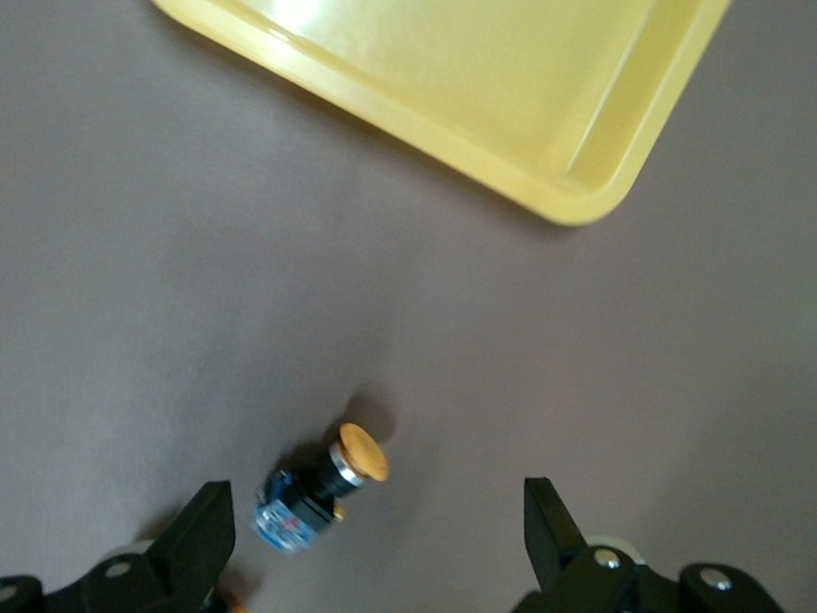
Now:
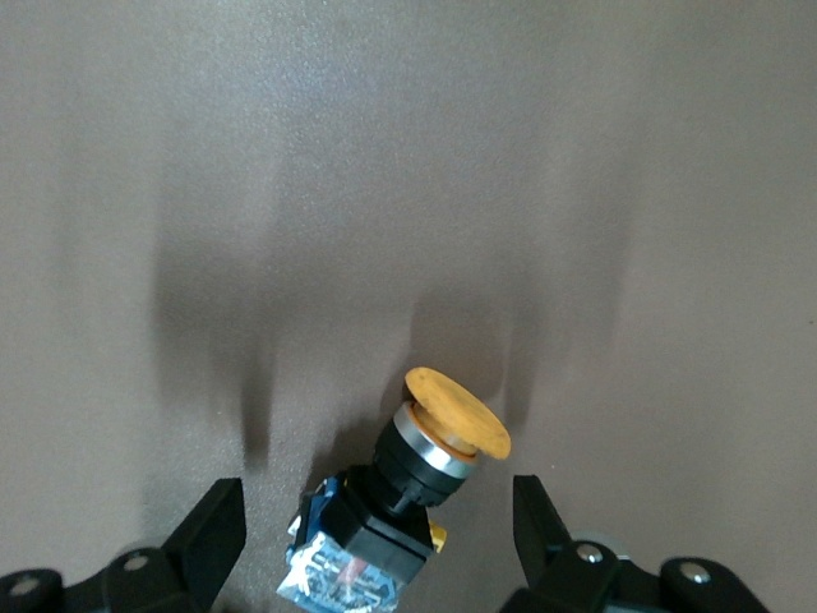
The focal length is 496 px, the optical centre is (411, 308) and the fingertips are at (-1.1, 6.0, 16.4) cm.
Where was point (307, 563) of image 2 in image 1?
[267, 514]
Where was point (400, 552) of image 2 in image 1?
[317, 517]
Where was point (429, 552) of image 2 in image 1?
[331, 519]
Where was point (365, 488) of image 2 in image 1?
[307, 482]
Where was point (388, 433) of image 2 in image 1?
[324, 456]
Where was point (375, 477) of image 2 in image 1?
[313, 478]
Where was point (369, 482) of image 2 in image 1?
[309, 479]
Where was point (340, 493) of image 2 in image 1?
[293, 483]
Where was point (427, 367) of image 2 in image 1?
[353, 423]
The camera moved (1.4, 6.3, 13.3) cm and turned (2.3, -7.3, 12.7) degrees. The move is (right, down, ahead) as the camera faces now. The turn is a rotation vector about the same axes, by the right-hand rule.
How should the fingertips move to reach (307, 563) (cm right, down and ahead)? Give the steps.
Same point in image 1: (267, 514)
Lens distortion: small
With the camera's turn undone = (267, 514) rotated by (-2.3, 7.3, -12.7) degrees = (381, 552)
Parallax in x = 381 - 307 = 74 px
Pixels from centre = 381 - 411 = -30 px
Depth = (focal length × move right - pixels from centre × move ahead) / parallax = (496 × 1.4 - (-30) × 13.3) / 74 = (694.4 - (-399)) / 74 = 1093.4 / 74 = 14.8 cm
Right of the camera = (x - centre x) × depth / focal length = (307 - 411) × 14.8 / 496 = -3.1 cm
Down from the camera = (y - centre y) × depth / focal length = (563 - 308) × 14.8 / 496 = 7.6 cm
From the fingertips = (right, down, depth) - fingertips = (-3.1, 7.6, 14.8) - (-1.1, 6.0, 16.4) = (-2.0, 1.6, -1.6) cm
Between the fingers? maybe
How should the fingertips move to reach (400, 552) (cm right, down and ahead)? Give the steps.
Same point in image 1: (317, 517)
Lens distortion: small
With the camera's turn undone = (317, 517) rotated by (-2.3, 7.3, -12.7) degrees = (430, 547)
Parallax in x = 430 - 400 = 30 px
Pixels from centre = 430 - 411 = 19 px
Depth = (focal length × move right - pixels from centre × move ahead) / parallax = (496 × 1.4 - 19 × 13.3) / 30 = (694.4 - 252.7) / 30 = 441.7 / 30 = 14.7 cm
Right of the camera = (x - centre x) × depth / focal length = (400 - 411) × 14.7 / 496 = -0.3 cm
Down from the camera = (y - centre y) × depth / focal length = (552 - 308) × 14.7 / 496 = 7.2 cm
From the fingertips = (right, down, depth) - fingertips = (-0.3, 7.2, 14.7) - (-1.1, 6.0, 16.4) = (0.8, 1.2, -1.7) cm
Between the fingers? maybe
